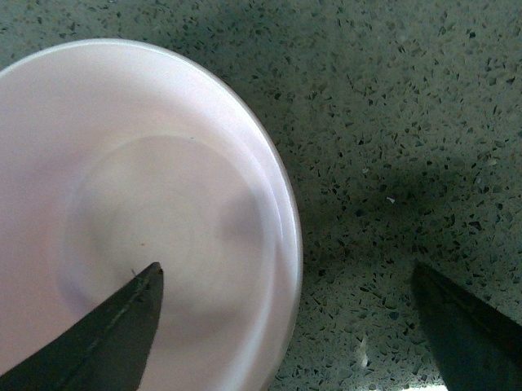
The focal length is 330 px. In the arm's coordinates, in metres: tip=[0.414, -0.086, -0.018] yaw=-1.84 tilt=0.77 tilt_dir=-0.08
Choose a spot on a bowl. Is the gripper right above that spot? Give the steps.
Bowl: at (136, 163)
Spot straight below the gripper: (286, 272)
Offset right in the image ≈ -0.065 m
Offset up in the image ≈ 0.043 m
Image right, in the arm's axes = (cos(yaw), sin(yaw)) = (cos(-1.84), sin(-1.84)) = (-0.266, -0.964)
Image up, in the arm's axes = (-sin(yaw), cos(yaw)) = (0.964, -0.266)
Move = offset right × image right + offset up × image up = -0.065 × (-0.266, -0.964) + 0.043 × (0.964, -0.266) = (0.059, 0.051) m
Goal = tip + move = (0.414, -0.086) + (0.059, 0.051) = (0.473, -0.035) m
Distance to move = √(0.059² + 0.051²) = 0.078 m
Lined up (within 0.02 m)? 0.078 ≥ 0.02, so no
